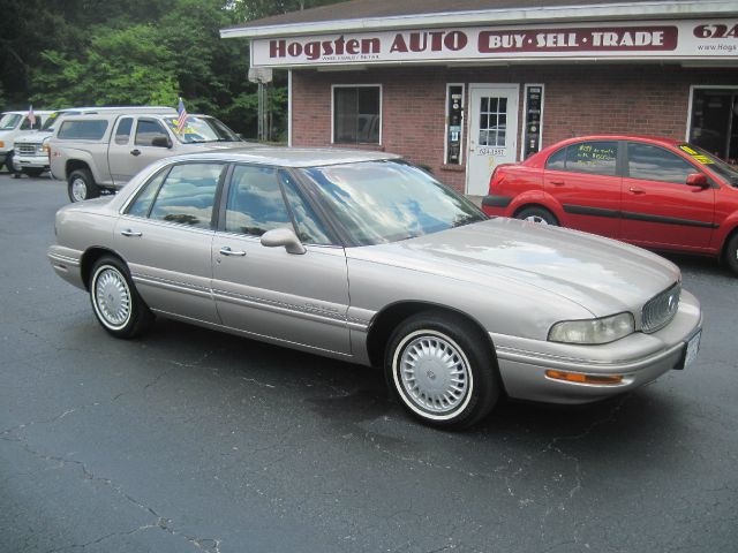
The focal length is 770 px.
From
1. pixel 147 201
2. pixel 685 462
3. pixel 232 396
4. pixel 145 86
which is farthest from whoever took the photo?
pixel 145 86

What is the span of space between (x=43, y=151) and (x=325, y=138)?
8638 mm

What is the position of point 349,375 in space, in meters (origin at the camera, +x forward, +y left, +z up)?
(5.27, 0.13, -0.68)

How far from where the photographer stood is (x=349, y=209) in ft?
15.8

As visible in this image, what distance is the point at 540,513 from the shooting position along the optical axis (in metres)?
3.45

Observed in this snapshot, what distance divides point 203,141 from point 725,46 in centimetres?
883

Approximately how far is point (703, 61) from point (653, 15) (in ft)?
3.85

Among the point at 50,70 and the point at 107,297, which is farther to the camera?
the point at 50,70

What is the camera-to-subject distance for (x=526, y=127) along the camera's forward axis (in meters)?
14.5

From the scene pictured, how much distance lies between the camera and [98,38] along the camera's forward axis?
30.1 metres

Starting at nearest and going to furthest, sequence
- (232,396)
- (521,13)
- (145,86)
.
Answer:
(232,396) < (521,13) < (145,86)

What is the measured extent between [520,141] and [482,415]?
11.2m

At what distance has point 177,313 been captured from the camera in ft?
18.2

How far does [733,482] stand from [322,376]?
2600mm

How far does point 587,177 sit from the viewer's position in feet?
30.1

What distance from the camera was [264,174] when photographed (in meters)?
5.13

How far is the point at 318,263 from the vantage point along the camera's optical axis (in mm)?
4617

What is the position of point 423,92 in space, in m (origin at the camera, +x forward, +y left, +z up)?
(15.59, -1.11, 3.73)

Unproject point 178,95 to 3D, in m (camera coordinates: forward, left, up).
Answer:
(28.50, 7.07, 6.73)

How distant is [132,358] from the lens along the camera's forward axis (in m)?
5.60

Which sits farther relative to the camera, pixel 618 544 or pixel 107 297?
pixel 107 297

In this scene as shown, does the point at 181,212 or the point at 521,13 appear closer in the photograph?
the point at 181,212

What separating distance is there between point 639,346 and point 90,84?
1154 inches
